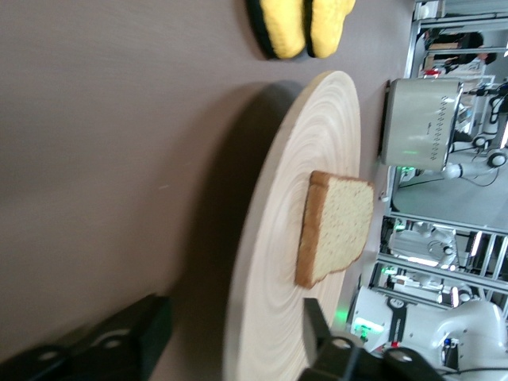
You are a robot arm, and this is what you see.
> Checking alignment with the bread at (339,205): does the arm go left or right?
Right
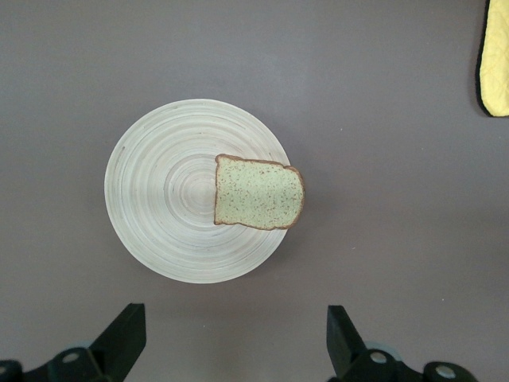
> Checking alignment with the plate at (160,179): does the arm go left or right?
Left
